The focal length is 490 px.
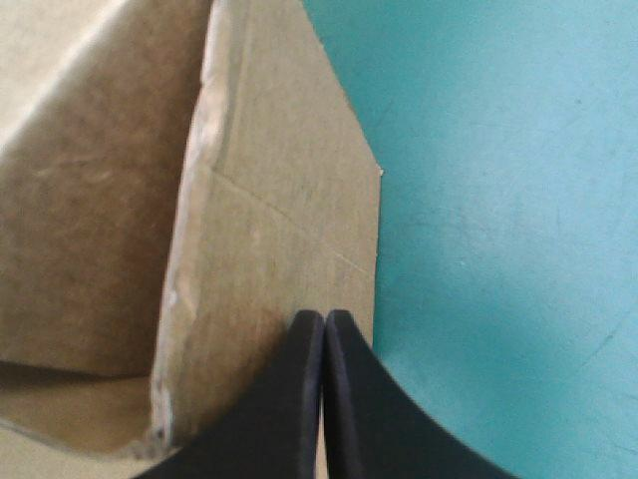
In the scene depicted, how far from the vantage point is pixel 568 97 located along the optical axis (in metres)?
0.23

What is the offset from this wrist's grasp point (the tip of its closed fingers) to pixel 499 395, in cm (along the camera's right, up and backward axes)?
(8.1, -4.9, -10.2)

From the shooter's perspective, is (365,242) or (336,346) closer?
(336,346)

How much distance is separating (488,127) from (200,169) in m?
0.19

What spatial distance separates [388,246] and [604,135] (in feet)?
0.36

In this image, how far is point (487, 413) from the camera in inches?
8.85

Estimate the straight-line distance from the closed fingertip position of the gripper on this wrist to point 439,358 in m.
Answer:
0.13

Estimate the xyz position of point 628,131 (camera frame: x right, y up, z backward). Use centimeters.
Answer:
(13.9, 3.8, -22.2)

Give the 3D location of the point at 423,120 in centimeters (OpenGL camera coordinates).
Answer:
(5.4, 4.9, -25.3)

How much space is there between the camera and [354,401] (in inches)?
3.12

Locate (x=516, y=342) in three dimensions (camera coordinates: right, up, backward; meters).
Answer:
(0.090, -0.057, -0.225)

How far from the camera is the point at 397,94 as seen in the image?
0.26 metres

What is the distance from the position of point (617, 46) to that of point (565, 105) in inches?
1.35

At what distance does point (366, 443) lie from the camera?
2.65 inches

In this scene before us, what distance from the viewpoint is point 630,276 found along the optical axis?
215mm

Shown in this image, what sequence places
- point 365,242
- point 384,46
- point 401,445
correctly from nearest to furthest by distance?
point 401,445, point 365,242, point 384,46

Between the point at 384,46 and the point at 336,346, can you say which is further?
the point at 384,46

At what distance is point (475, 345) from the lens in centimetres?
23.1

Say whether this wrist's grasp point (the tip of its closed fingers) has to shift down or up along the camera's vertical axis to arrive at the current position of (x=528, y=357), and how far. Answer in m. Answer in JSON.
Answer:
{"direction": "down", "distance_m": 0.031}

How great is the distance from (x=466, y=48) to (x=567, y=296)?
12.9 cm

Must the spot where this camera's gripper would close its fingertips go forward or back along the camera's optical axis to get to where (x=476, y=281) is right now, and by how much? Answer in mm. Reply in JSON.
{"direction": "forward", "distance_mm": 112}

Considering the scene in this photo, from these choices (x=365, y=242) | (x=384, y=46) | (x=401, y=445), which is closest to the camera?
(x=401, y=445)

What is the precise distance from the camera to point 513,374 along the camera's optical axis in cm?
22.4

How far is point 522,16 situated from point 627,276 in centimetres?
13.1

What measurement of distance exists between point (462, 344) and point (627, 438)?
0.07 metres

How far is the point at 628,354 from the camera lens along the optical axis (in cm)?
21.1

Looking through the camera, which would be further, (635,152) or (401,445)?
(635,152)
